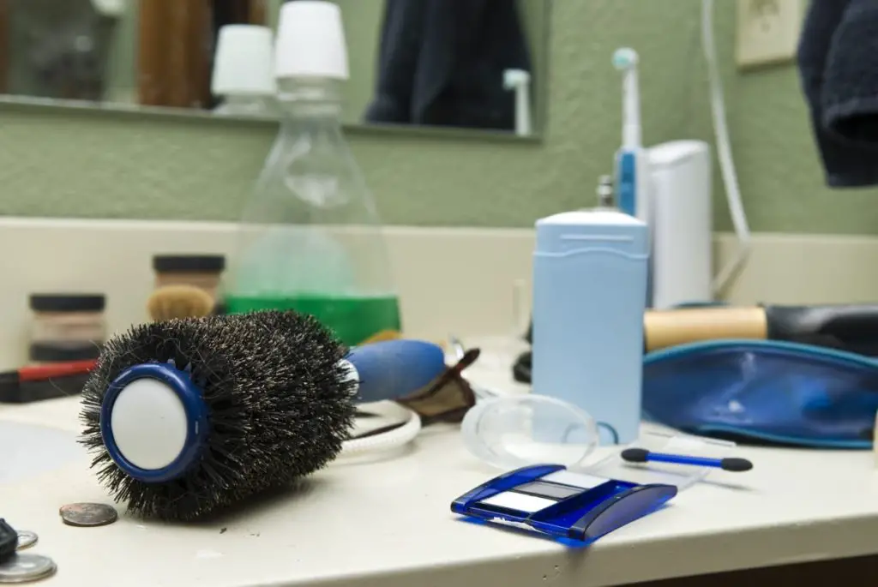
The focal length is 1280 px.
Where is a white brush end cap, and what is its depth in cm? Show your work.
Position in the image: (149, 424)
Endpoints: (141, 379), (156, 470)
Apparent size = √((156 − 141)² + (470 − 379)²) = 92 px
Physical size ≈ 3.4 cm
Depth = focal length × physical size / apparent size = 1280 × 3.4 / 92 = 47.3 cm
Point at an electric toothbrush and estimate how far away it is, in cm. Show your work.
Position in the image: (630, 142)
Endpoints: (625, 47), (639, 219)
Apparent size = √((639 − 625)² + (219 − 47)²) = 173 px
Physical size ≈ 12.0 cm
Depth = focal length × physical size / apparent size = 1280 × 12.0 / 173 = 88.8 cm
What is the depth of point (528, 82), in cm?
96.0
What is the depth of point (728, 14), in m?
1.022
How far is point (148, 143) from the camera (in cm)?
83.6
